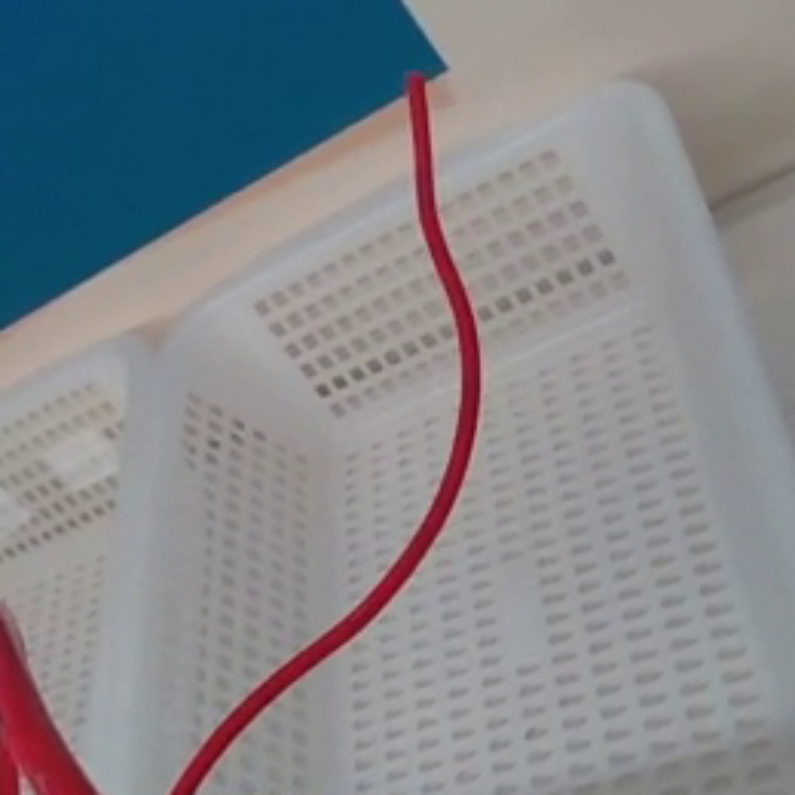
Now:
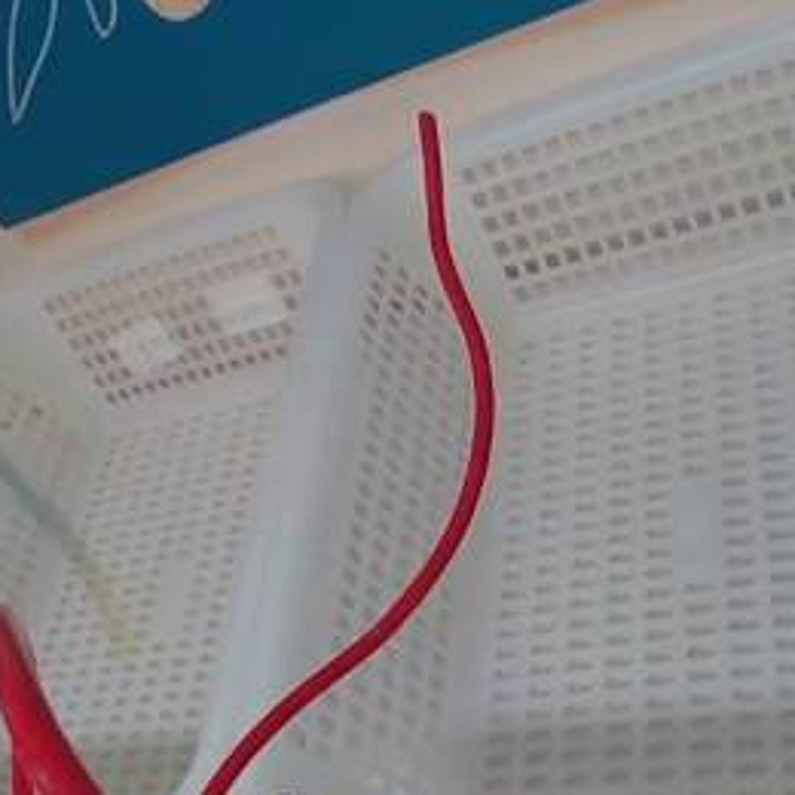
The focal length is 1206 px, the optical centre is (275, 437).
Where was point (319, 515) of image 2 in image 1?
[154, 664]
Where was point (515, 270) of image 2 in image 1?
[325, 388]
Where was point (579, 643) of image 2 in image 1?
[428, 743]
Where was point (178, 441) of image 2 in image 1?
[44, 601]
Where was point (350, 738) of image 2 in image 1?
out of view
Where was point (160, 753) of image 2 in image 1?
out of view
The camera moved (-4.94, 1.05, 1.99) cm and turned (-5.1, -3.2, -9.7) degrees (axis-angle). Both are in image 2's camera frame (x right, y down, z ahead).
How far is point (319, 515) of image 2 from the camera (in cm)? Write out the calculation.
In image 1: (154, 664)
Lens distortion: small
Corrected for the turn = (154, 664) rotated by (5.1, 3.2, 9.7) degrees = (196, 537)
Shift in x = 196 - 319 = -123 px
Pixels from centre = 196 - 275 = -79 px
Depth = (focal length * move right - pixels from centre * move ahead) / shift = (1206 * (-4.94) - (-79) * 1.99) / (-123) = (-5957.64 - (-157.21)) / (-123) = -5800.43 / (-123) = 47.2 cm
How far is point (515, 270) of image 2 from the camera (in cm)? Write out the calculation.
In image 1: (325, 388)
Lens distortion: small
Corrected for the turn = (325, 388) rotated by (5.1, 3.2, 9.7) degrees = (410, 295)
Shift in x = 410 - 515 = -105 px
Pixels from centre = 410 - 275 = 135 px
Depth = (focal length * move right - pixels from centre * move ahead) / shift = (1206 * (-4.94) - 135 * 1.99) / (-105) = (-5957.64 - 268.65) / (-105) = -6226.29 / (-105) = 59.3 cm
